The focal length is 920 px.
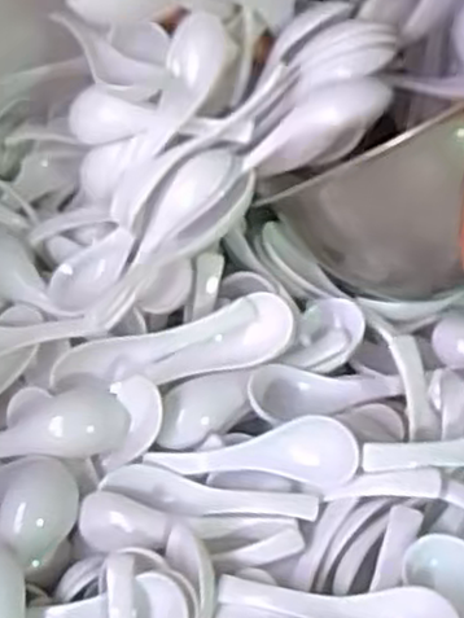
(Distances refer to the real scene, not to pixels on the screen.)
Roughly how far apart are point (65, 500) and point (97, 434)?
0.041 meters

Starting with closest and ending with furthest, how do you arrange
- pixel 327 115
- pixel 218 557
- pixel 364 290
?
pixel 218 557 < pixel 327 115 < pixel 364 290

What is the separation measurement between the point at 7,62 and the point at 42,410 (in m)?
0.264

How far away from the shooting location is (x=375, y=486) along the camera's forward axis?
0.438 metres

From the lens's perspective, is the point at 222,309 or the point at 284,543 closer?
the point at 284,543

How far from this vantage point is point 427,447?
0.445 m

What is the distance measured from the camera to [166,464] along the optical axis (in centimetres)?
48.6

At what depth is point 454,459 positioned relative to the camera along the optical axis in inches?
17.44

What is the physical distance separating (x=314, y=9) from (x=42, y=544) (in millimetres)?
319

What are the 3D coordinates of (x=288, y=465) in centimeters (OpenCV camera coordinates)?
(2.8, 7.7, 44.7)

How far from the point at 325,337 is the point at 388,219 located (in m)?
0.072

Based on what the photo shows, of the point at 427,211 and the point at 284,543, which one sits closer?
the point at 284,543

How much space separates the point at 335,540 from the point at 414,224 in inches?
6.91

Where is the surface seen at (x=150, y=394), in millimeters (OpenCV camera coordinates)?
(-44, 46, 491)

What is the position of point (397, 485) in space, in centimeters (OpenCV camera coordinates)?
(7.9, 8.4, 43.7)

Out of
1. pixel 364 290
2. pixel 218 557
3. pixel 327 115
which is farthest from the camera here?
pixel 364 290

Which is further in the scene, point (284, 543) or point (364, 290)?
point (364, 290)

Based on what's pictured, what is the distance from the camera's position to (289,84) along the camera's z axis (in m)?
0.502

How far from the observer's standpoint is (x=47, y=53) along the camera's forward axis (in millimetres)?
653

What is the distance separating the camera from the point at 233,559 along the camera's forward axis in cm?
43.5

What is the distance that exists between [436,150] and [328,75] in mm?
69

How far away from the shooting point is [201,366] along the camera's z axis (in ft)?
1.618

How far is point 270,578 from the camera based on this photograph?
0.428 meters
